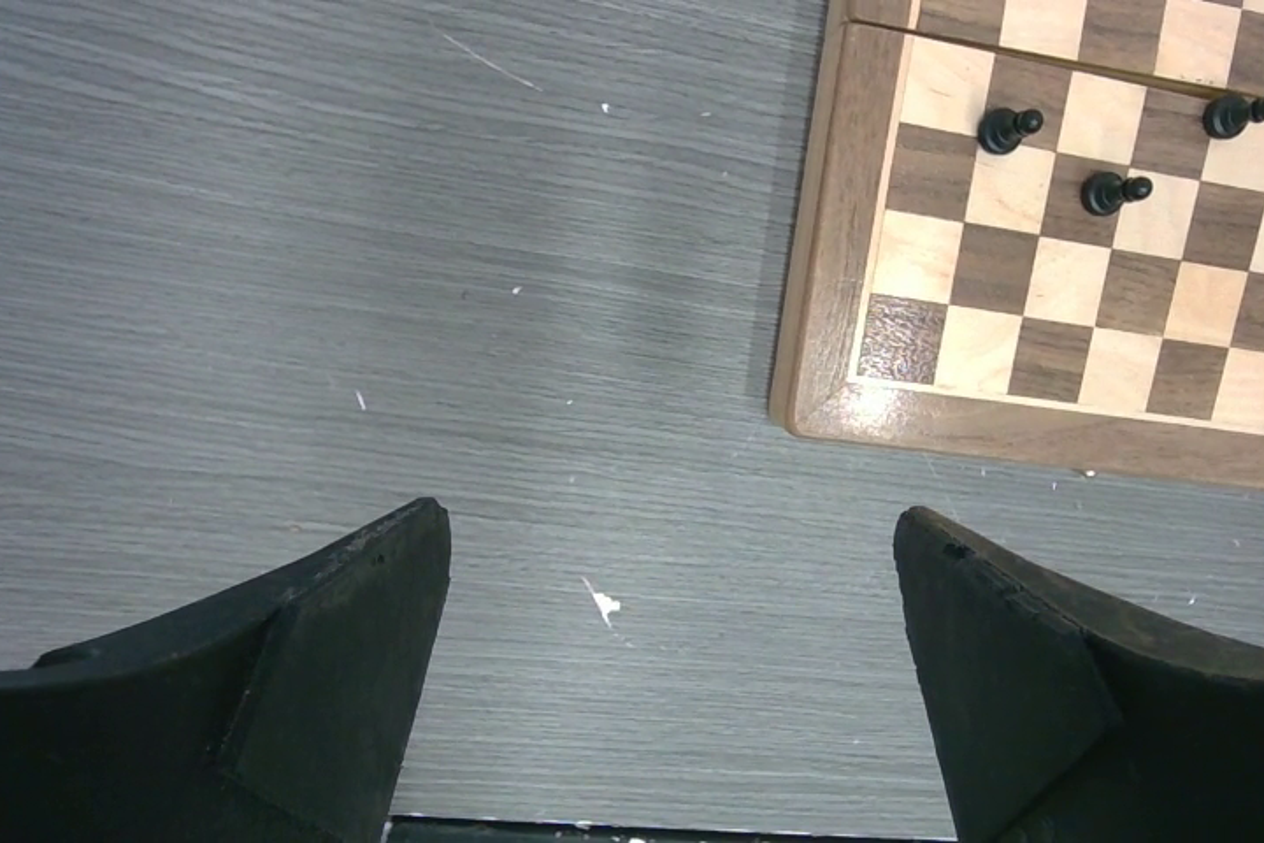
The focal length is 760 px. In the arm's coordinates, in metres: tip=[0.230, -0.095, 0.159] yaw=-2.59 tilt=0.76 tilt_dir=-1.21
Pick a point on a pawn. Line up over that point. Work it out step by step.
Pawn: pixel (1006, 127)
Spot straight below the gripper: (610, 423)
Offset right in the picture ≈ 0.134 m
Offset up in the picture ≈ 0.104 m
Picture right, in the arm's axes = (cos(yaw), sin(yaw)) = (cos(-2.59), sin(-2.59)) = (-0.852, -0.524)
Picture up, in the arm's axes = (-sin(yaw), cos(yaw)) = (0.524, -0.852)
Move = offset right × picture right + offset up × picture up = 0.134 × (-0.852, -0.524) + 0.104 × (0.524, -0.852) = (-0.060, -0.159) m
New position = tip + move = (0.230, -0.095) + (-0.060, -0.159) = (0.170, -0.254) m
Length of the move = √((-0.060)² + (-0.159)²) = 0.170 m
Lined up to begin with (within 0.02 m)? 0.170 ≥ 0.02, so no
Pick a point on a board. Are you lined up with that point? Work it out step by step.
Board: pixel (1182, 338)
Spot straight below the gripper: (610, 423)
Offset right in the picture ≈ 0.221 m
Offset up in the picture ≈ 0.032 m
Picture right, in the arm's axes = (cos(yaw), sin(yaw)) = (cos(-2.59), sin(-2.59)) = (-0.852, -0.524)
Picture up, in the arm's axes = (-sin(yaw), cos(yaw)) = (0.524, -0.852)
Move = offset right × picture right + offset up × picture up = 0.221 × (-0.852, -0.524) + 0.032 × (0.524, -0.852) = (-0.172, -0.143) m
New position = tip + move = (0.230, -0.095) + (-0.172, -0.143) = (0.058, -0.238) m
Length of the move = √((-0.172)² + (-0.143)²) = 0.224 m
Lined up (within 0.02 m)? 0.224 ≥ 0.02, so no
